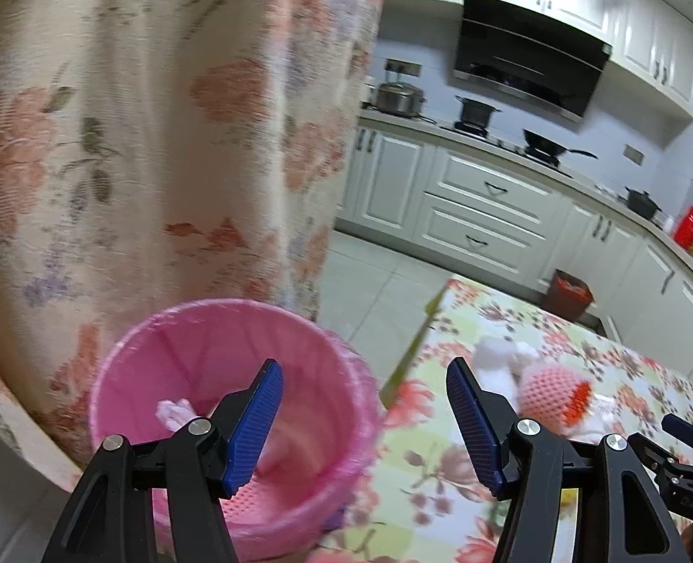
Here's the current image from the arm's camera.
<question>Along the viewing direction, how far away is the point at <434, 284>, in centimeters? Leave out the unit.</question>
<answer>172.0</answer>
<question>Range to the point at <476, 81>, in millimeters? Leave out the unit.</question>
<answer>1652</answer>
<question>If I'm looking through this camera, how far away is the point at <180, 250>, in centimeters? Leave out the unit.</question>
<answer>31.0</answer>
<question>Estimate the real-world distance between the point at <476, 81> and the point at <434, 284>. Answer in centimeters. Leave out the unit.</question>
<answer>138.9</answer>
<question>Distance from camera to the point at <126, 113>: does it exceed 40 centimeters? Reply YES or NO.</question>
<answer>NO</answer>
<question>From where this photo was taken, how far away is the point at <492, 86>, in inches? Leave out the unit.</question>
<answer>63.9</answer>
